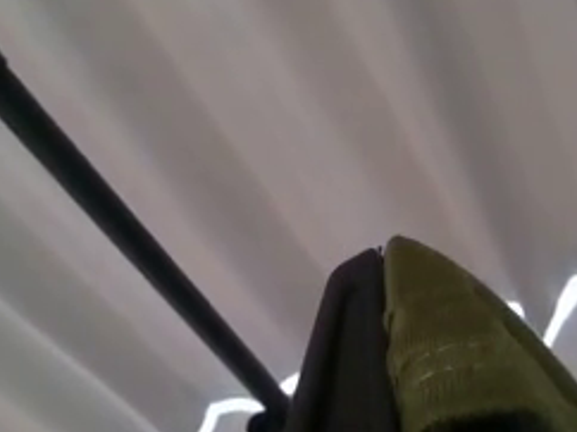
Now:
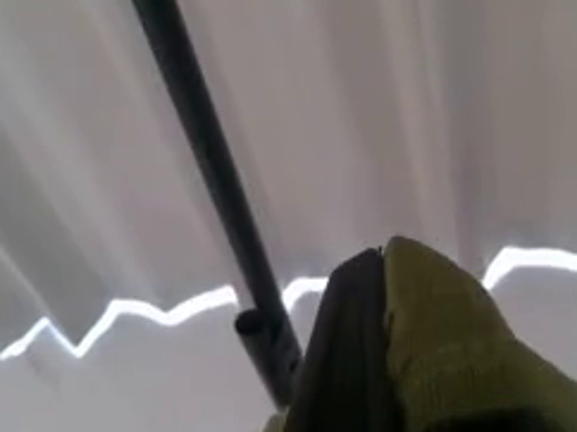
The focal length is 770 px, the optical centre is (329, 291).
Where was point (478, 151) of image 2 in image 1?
[510, 193]
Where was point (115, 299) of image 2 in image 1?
[212, 403]
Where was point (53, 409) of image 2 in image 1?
out of view
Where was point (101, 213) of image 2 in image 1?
[175, 334]
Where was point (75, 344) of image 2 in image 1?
out of view
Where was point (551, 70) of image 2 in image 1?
[557, 99]
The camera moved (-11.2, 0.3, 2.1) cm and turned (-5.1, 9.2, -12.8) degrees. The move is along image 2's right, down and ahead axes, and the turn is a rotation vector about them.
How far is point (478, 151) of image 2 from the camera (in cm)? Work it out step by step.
Same point in image 1: (510, 193)
Lens distortion: small
Corrected for the turn = (510, 193) rotated by (5.1, -9.2, 12.8) degrees = (410, 155)
Shift in x = 410 - 478 = -68 px
Pixels from centre = 410 - 329 = 81 px
Depth = (focal length · move right - pixels from centre · move ahead) / shift = (770 · (-11.2) - 81 · 2.1) / (-68) = (-8624 - 170.1) / (-68) = -8794.1 / (-68) = 129.3 cm
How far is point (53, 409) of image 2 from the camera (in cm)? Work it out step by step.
Same point in image 1: out of view, so can't triangulate
Depth ≈ 150.8 cm
